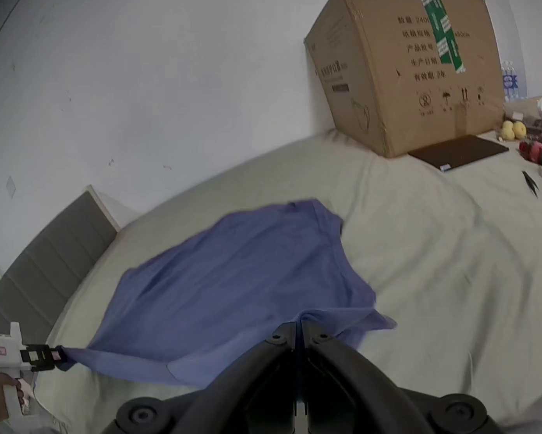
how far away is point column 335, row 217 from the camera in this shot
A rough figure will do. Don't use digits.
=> forty-one centimetres
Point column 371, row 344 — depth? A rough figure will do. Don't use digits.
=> twenty centimetres
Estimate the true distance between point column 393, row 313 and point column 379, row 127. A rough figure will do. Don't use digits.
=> fifty centimetres
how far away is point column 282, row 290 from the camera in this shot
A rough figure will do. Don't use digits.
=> thirty-one centimetres
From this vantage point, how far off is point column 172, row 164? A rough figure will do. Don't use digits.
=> one hundred sixteen centimetres
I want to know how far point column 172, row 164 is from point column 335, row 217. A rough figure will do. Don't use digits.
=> one hundred five centimetres
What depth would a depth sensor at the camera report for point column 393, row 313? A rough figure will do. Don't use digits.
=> twenty-two centimetres
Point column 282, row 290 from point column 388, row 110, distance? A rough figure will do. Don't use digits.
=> fifty-one centimetres
